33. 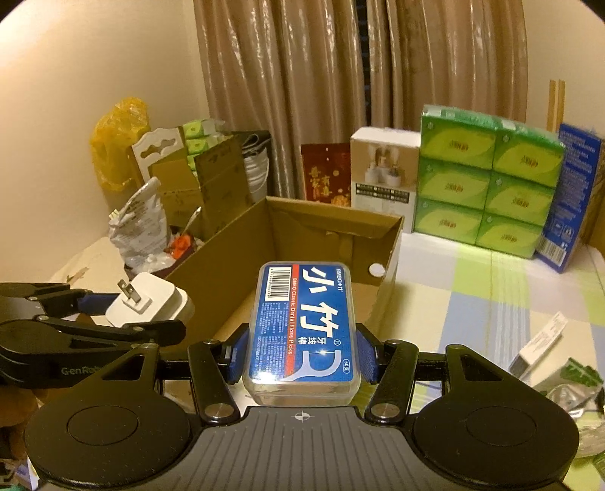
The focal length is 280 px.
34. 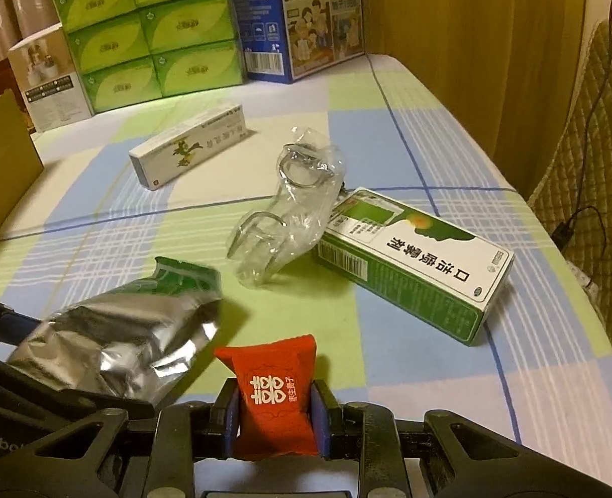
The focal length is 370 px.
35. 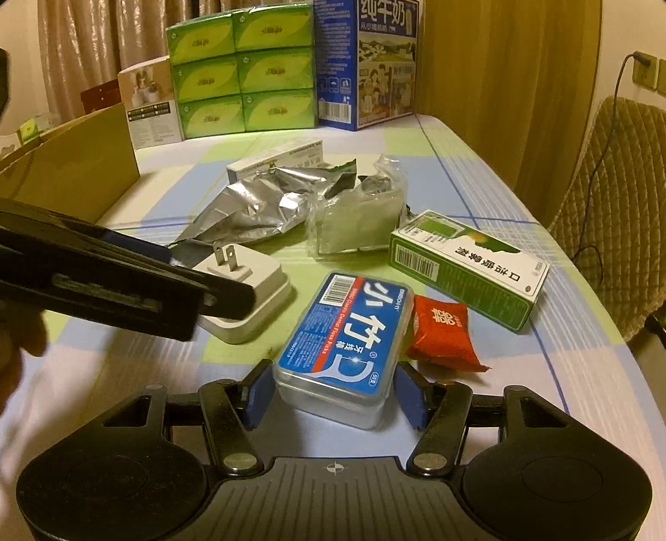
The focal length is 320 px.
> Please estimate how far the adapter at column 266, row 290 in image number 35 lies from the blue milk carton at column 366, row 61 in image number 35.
Somewhere around 481 mm.
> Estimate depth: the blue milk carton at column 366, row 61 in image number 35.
About 478 mm.
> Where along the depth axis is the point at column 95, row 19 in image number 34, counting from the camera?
The camera is 433 mm from the point at column 95, row 19 in image number 34.
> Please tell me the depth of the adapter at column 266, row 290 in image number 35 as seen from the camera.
Close to 202 mm.
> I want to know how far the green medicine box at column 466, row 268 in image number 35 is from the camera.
Approximately 205 mm.
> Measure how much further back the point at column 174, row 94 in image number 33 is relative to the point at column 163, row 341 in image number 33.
By about 1316 mm.
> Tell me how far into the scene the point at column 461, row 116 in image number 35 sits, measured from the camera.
Roughly 662 mm.
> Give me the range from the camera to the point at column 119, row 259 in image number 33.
Approximately 1109 mm.
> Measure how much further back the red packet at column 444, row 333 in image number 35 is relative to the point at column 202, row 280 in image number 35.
Around 37 mm, I think.
